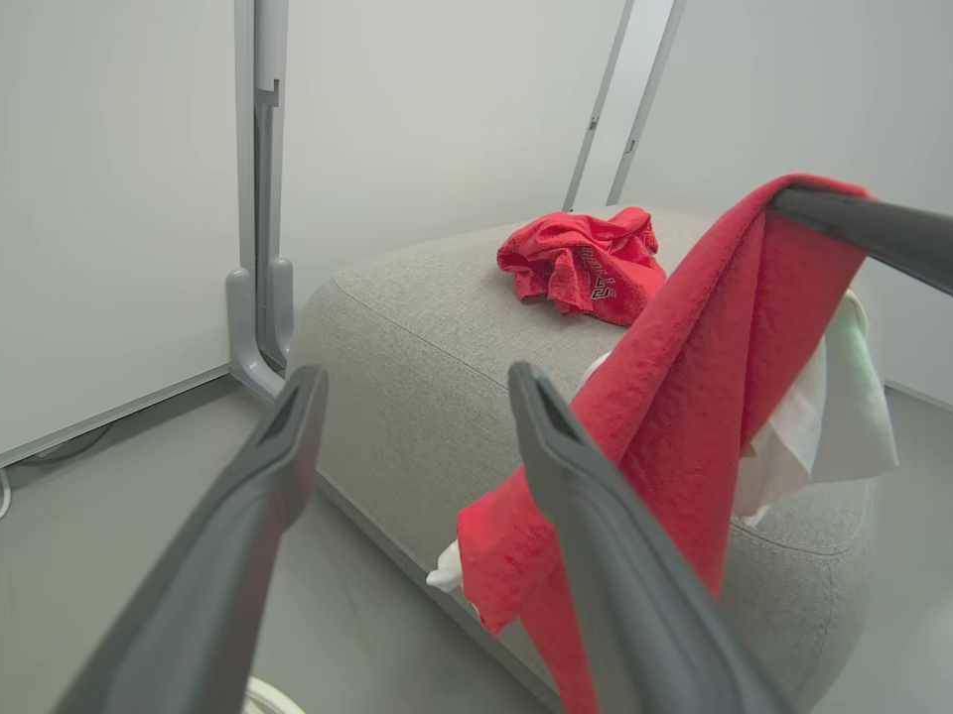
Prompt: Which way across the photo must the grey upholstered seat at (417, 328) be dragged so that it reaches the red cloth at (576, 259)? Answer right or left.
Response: right

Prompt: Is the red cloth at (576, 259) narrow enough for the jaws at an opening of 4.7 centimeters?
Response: no

